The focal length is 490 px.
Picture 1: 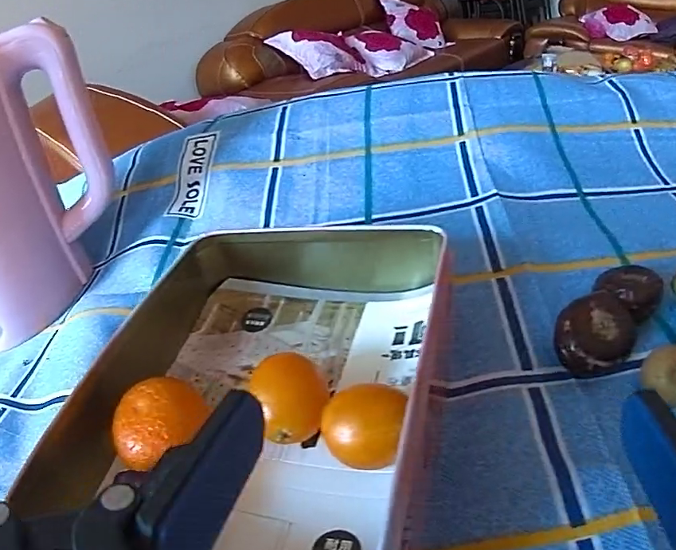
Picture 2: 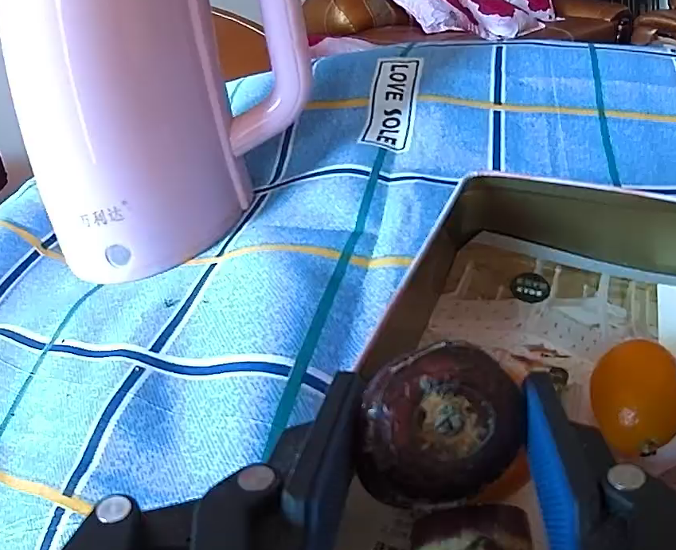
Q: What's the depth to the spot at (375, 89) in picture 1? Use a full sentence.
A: The photo places the spot at (375, 89) in picture 1 at a depth of 42 centimeters.
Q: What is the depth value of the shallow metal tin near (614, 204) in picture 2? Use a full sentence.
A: From the lens, the shallow metal tin near (614, 204) in picture 2 is about 19 centimeters away.
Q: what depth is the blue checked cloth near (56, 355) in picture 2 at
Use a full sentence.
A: From the lens, the blue checked cloth near (56, 355) in picture 2 is about 22 centimeters away.
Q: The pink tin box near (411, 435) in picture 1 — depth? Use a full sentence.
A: The distance from the camera to the pink tin box near (411, 435) in picture 1 is 14 centimeters.
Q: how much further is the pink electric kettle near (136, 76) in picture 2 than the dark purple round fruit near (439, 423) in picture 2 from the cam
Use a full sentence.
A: From the viewpoint, the pink electric kettle near (136, 76) in picture 2 is farther than the dark purple round fruit near (439, 423) in picture 2 by approximately 13 centimeters.
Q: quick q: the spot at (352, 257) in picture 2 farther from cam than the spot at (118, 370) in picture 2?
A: Yes.
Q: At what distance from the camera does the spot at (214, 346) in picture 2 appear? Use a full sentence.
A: The depth of the spot at (214, 346) in picture 2 is 21 centimeters.
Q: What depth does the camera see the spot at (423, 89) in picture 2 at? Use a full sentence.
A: From where the picture was taken, the spot at (423, 89) in picture 2 is about 34 centimeters away.
